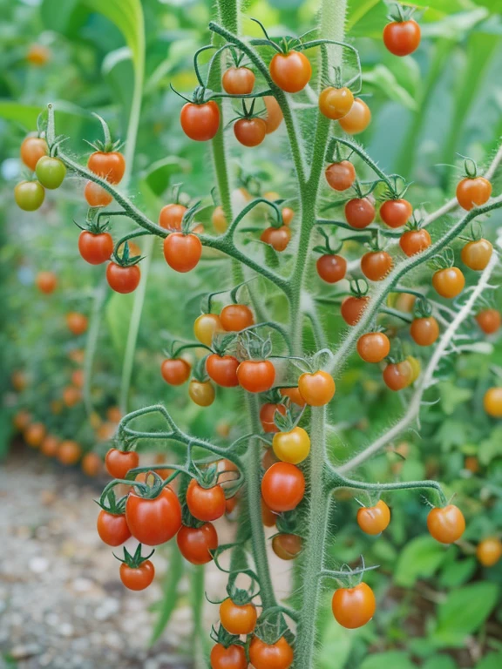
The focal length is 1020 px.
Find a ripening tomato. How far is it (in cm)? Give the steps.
Location: (354, 605)
Edges: (336, 620), (372, 591)
Size in the image = sqrt((372 - 336)^2 + (620 - 591)^2) = 46 px
Physical size: about 2.5 cm
Distance = focal length * physical size / size in the image = 1020 * 2.5 / 46 = 55.4 cm
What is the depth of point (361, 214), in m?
0.594
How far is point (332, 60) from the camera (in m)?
0.570
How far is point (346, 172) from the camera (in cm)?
58.2
